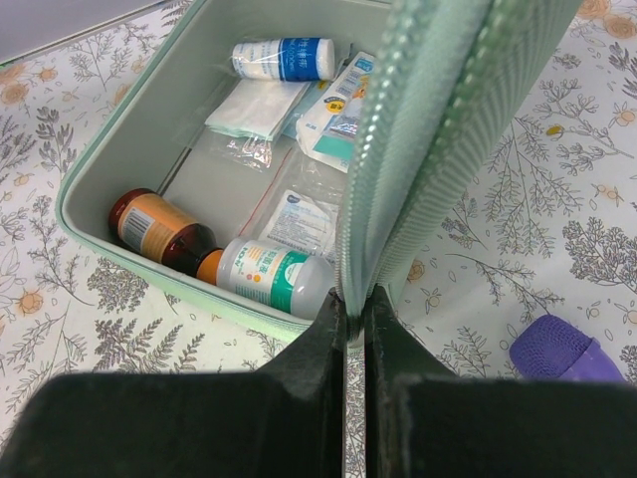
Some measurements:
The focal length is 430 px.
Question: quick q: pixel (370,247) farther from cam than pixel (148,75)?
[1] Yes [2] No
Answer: [2] No

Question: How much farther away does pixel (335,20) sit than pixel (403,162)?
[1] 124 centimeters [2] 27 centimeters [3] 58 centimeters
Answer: [2] 27 centimeters

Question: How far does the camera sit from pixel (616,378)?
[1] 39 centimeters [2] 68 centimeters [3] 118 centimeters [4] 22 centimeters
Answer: [4] 22 centimeters

